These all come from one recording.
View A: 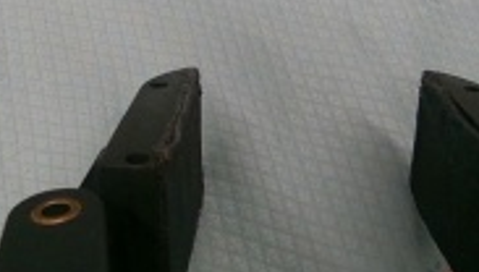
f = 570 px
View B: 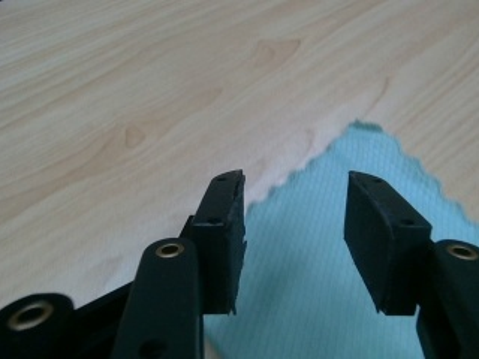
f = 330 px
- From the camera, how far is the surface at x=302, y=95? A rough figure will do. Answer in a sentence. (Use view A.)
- The estimated depth of the surface at x=302, y=95 from the camera is 12 centimeters.
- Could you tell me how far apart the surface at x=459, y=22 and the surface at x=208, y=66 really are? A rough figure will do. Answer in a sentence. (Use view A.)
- Taking depth into account, the surface at x=459, y=22 and the surface at x=208, y=66 are 6 centimeters apart.
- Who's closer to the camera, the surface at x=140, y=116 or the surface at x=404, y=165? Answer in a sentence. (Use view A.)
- Of the surface at x=140, y=116 and the surface at x=404, y=165, the one in front from the camera's view is the surface at x=140, y=116.
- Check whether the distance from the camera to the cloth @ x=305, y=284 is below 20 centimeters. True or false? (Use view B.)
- True
